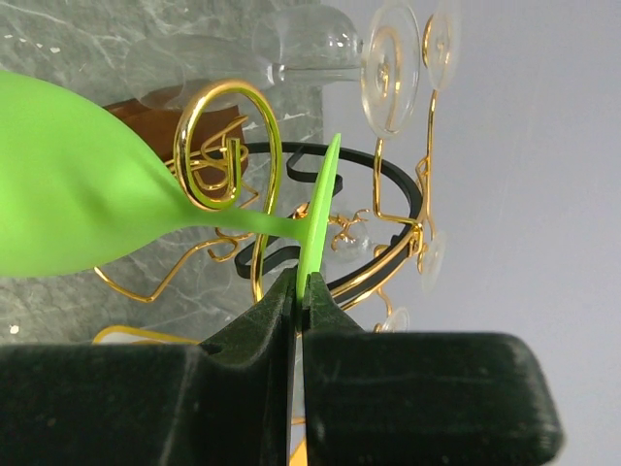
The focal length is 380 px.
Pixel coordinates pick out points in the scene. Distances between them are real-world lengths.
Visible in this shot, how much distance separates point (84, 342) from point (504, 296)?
0.611 meters

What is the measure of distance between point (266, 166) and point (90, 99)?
0.249m

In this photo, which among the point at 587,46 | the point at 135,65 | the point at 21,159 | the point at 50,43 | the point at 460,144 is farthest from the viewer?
the point at 460,144

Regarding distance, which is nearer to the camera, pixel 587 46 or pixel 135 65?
pixel 135 65

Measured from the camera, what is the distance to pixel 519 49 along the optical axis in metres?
0.443

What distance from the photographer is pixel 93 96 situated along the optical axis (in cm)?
33.7

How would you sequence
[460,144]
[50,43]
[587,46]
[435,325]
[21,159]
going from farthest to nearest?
[435,325] > [460,144] > [587,46] > [50,43] > [21,159]

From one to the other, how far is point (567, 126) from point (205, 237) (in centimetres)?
45.6

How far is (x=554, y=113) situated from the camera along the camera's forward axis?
1.461 ft

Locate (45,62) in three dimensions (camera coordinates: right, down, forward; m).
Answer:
(-0.218, -0.134, 0.302)

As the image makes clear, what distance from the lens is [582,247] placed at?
47.7 cm

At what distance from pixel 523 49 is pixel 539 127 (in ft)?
0.307

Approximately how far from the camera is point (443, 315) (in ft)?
2.083

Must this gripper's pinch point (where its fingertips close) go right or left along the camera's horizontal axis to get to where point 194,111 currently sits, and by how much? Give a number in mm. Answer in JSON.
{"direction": "left", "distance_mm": 34}

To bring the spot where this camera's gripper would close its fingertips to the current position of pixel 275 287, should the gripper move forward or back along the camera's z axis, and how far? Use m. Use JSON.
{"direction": "back", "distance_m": 0.031}

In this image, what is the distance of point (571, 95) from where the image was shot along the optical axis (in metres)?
0.430

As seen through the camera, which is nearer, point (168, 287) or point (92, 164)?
point (92, 164)

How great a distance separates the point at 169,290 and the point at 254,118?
24.4 cm

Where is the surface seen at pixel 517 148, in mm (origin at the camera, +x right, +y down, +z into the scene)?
(254, -105, 482)

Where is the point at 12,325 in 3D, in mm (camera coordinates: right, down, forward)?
(-265, 83, 327)

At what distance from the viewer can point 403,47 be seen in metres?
0.216

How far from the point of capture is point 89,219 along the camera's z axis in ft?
0.427

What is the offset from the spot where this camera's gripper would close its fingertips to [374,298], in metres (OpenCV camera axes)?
(0.109, 0.111, 0.568)

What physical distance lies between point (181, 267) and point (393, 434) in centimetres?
46.9

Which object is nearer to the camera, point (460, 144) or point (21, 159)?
point (21, 159)

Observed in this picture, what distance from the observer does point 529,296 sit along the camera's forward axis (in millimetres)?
539

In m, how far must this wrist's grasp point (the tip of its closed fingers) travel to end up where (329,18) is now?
0.277
